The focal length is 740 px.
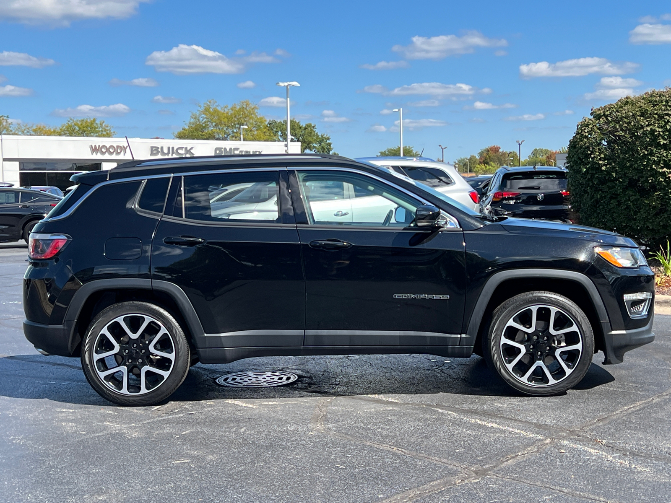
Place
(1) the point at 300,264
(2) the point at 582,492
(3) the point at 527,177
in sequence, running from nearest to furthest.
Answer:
(2) the point at 582,492
(1) the point at 300,264
(3) the point at 527,177

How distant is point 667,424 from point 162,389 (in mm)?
3379

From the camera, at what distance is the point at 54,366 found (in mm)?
6617

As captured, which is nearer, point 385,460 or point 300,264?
point 385,460

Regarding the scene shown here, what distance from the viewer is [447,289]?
515 centimetres

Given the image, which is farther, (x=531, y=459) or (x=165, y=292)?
(x=165, y=292)

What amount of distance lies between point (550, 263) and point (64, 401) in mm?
3694

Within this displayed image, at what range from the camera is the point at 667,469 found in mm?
3926

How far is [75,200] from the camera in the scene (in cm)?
541

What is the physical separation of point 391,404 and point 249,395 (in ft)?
3.59

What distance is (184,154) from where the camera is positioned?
55.7m

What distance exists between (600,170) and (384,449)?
8.01 m

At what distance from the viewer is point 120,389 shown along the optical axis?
528 centimetres

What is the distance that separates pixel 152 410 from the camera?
206 inches

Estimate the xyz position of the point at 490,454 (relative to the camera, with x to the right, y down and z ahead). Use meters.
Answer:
(0.88, 1.15, 4.18)

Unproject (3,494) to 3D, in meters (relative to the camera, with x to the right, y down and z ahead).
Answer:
(-1.68, 1.23, 3.74)

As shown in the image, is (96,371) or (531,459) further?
(96,371)

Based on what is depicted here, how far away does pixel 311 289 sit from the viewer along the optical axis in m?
5.15

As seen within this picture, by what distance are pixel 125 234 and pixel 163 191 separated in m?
0.42

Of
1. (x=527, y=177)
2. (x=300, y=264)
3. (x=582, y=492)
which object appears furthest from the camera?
(x=527, y=177)

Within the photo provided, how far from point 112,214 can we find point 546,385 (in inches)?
132

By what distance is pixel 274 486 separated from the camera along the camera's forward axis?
12.4 ft

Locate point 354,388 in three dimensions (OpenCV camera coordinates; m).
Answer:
(0.15, 1.07, 5.74)
